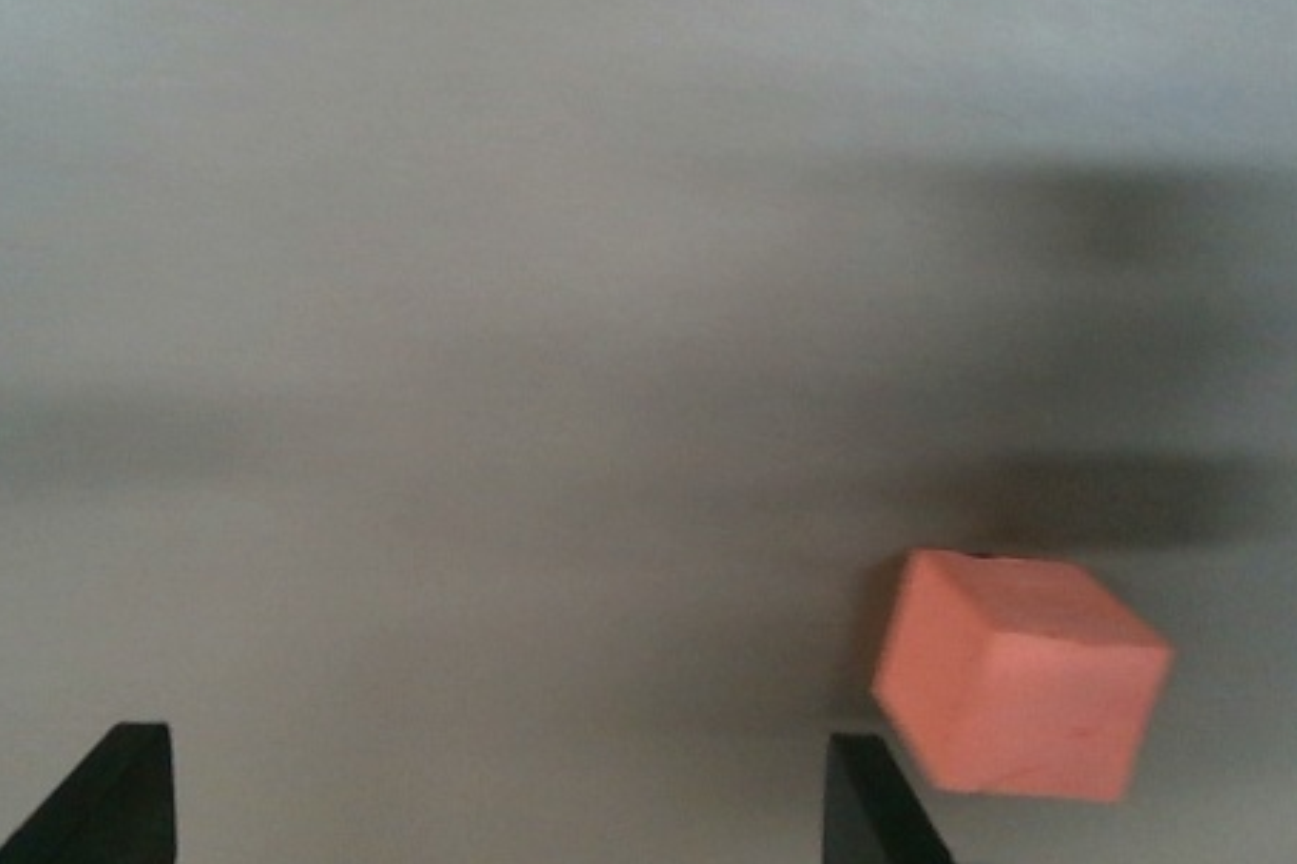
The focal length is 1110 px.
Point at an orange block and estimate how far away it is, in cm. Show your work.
Position in the image: (1021, 680)
Edge pixels: (878, 664), (1159, 689)
Apparent span = √((1159 − 878)² + (689 − 664)²) = 282 px
Actual span ≈ 8.9 cm
Distance = focal length × actual span ÷ apparent span = 1110 × 8.9 ÷ 282 = 35.0 cm
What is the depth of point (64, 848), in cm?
12.0
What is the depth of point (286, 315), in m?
0.348
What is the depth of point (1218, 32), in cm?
34.9
